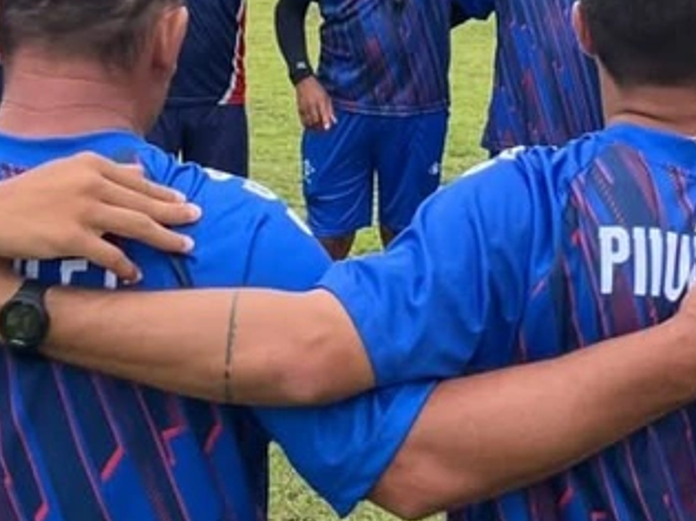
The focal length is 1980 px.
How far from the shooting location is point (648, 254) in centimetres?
272

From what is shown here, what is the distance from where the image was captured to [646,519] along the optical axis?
8.98 feet

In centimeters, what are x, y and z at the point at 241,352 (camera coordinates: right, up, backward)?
(-14, -12, -259)

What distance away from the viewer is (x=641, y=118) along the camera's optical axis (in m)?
2.82

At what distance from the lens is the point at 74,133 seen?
2.78 metres

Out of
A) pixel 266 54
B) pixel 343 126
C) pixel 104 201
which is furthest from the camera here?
pixel 266 54

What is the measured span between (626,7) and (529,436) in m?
0.63

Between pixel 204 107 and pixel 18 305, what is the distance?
7.74 m

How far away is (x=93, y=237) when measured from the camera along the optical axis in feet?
8.40

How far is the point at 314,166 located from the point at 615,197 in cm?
803

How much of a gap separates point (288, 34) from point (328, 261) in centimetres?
809

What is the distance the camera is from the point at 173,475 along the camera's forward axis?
2.73m

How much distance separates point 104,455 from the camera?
270 centimetres

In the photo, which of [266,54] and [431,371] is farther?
[266,54]

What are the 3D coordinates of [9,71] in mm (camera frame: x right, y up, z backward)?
(-467, 261, -2811)

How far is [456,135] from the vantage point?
50.9ft

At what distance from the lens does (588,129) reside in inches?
378

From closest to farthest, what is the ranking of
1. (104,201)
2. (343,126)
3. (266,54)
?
1. (104,201)
2. (343,126)
3. (266,54)

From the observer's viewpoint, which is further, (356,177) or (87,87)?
(356,177)

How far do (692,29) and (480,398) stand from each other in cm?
61

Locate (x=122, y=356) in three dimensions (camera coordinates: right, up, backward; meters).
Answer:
(-0.29, -0.13, -2.60)

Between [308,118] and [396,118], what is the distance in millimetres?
469
